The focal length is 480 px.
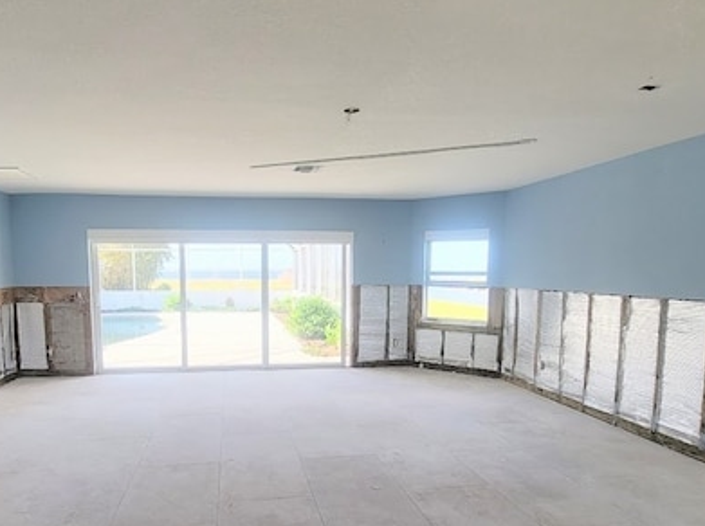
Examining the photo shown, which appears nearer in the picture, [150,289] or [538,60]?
[538,60]

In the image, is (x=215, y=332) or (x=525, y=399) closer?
(x=525, y=399)

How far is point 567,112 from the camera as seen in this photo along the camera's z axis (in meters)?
3.80

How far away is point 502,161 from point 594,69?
7.78 feet

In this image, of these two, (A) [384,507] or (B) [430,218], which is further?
(B) [430,218]

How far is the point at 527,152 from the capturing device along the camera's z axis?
197 inches

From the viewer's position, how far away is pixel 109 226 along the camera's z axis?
272 inches

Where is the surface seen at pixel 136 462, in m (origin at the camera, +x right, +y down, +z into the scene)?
(-1.82, 1.67, 3.67)

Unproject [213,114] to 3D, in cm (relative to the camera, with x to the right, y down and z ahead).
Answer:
(-101, -104, 345)

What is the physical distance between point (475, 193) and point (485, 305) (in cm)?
166

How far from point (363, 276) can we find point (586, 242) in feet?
10.6

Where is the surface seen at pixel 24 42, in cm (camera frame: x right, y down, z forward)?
(-160, -106, 227)

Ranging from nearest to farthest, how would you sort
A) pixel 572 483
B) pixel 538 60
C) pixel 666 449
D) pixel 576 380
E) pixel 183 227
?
1. pixel 538 60
2. pixel 572 483
3. pixel 666 449
4. pixel 576 380
5. pixel 183 227

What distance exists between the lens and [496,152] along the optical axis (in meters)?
4.95

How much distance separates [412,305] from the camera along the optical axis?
8.04 meters

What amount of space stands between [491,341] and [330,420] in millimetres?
3288

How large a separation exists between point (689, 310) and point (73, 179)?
21.8 feet

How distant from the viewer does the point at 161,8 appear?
6.79ft

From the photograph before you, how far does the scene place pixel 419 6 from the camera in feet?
7.26

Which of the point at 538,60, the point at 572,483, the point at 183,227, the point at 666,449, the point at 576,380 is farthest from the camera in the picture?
the point at 183,227

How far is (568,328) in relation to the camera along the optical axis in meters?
6.04

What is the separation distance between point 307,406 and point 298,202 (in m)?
3.41

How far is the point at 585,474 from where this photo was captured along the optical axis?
3.89 meters
